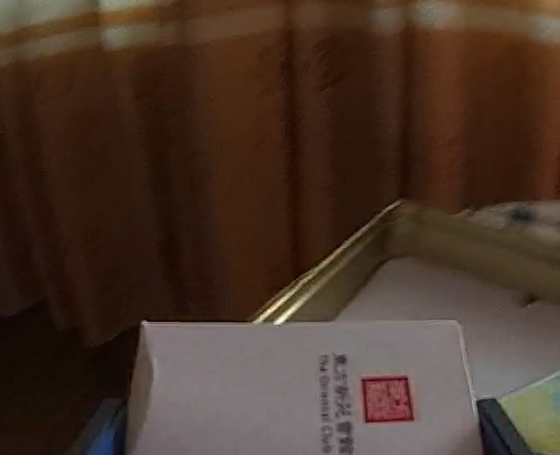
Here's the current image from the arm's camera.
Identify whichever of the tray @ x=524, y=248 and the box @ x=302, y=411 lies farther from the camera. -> tray
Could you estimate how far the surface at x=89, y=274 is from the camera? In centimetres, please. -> 103.5
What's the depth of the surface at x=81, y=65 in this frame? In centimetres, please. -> 84.1
